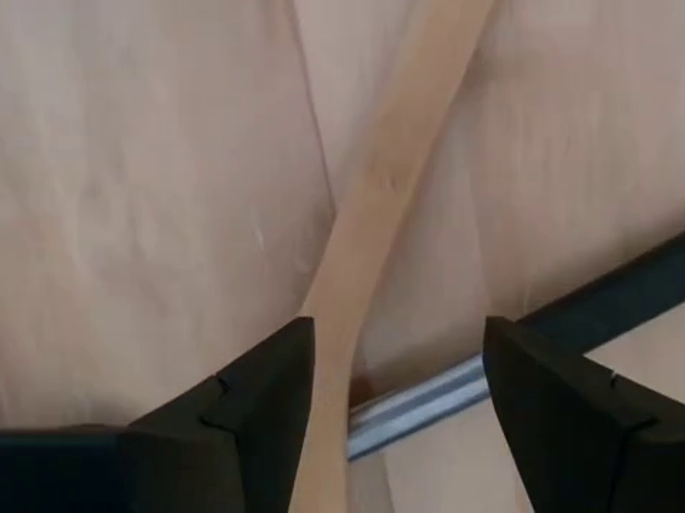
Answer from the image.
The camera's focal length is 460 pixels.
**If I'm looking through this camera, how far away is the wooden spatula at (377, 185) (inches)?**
around 5.8 in

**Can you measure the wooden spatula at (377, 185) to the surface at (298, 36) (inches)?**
around 2.1 in

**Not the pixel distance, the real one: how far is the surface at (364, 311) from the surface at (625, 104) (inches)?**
around 4.2 in

